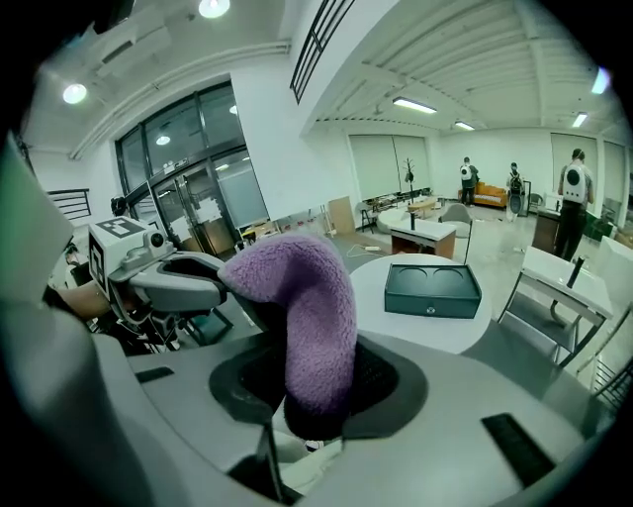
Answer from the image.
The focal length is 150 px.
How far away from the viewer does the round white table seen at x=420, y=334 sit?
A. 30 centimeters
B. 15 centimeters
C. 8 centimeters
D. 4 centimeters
A.
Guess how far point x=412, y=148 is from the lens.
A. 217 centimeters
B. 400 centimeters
B.
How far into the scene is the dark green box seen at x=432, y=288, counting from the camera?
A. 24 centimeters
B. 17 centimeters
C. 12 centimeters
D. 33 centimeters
D.
